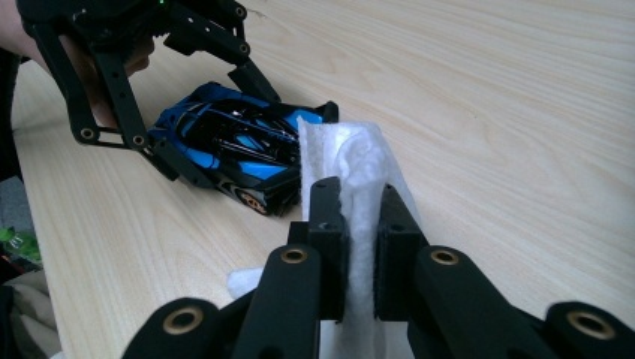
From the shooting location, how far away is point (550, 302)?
0.432 ft

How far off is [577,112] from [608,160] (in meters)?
0.037

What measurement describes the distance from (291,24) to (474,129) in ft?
0.716

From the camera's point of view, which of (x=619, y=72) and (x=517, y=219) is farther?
(x=619, y=72)

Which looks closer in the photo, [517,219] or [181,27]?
[517,219]

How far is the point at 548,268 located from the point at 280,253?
131 millimetres

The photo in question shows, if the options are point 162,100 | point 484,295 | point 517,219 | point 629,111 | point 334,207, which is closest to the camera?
point 484,295

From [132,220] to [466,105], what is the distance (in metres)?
0.225

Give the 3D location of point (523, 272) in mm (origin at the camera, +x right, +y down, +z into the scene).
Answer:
(90, 41, 141)

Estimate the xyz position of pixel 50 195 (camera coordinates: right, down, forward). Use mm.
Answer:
(-193, 12, 233)

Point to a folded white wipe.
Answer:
(352, 160)

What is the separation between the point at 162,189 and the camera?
0.216 meters

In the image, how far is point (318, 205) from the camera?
84 mm

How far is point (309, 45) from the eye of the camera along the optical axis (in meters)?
0.294

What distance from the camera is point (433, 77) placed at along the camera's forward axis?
0.234 meters

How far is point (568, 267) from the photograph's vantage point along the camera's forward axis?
139 millimetres

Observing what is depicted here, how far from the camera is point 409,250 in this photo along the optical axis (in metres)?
0.073

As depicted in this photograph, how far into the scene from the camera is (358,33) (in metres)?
0.291
